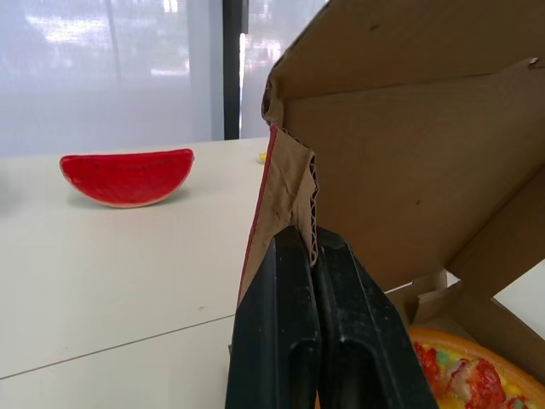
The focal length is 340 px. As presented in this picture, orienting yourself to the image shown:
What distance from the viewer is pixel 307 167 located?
77mm

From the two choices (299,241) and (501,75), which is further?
(501,75)

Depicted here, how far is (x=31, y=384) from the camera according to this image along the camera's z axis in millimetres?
209

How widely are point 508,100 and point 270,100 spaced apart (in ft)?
0.396

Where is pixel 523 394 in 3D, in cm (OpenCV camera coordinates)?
(15.2, 11.5, 20.4)

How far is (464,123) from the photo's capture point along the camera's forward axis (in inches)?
5.52

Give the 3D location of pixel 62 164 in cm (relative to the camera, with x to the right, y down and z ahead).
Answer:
(-22.5, -4.3, 35.6)

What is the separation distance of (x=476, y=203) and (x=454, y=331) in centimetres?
11.3

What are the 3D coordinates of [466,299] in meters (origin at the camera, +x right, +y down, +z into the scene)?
(0.149, 0.073, 0.260)

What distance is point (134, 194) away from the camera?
39.0cm

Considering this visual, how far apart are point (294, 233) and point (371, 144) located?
2.31 inches

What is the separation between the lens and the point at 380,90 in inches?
4.02

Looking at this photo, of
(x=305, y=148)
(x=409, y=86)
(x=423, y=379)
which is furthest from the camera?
(x=409, y=86)

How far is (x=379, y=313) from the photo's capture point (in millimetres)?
63

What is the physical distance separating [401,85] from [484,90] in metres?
0.049

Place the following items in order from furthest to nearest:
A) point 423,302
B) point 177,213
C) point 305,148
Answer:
point 177,213 > point 423,302 > point 305,148

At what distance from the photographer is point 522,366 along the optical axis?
23.8 cm

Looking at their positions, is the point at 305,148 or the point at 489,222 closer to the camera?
the point at 305,148

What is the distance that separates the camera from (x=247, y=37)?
0.735m

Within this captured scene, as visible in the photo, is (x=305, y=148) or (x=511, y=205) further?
(x=511, y=205)

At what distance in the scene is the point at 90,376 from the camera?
217 millimetres

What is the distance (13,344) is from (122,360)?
0.259ft

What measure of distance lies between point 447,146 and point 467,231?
121mm
